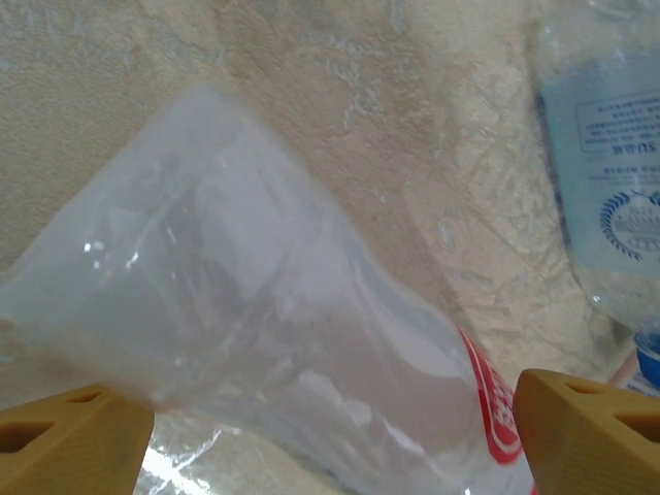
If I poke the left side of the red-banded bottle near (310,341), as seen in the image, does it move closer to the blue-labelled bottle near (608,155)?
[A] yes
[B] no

A

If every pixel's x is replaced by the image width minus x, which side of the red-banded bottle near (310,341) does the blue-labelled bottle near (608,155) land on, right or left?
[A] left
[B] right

A

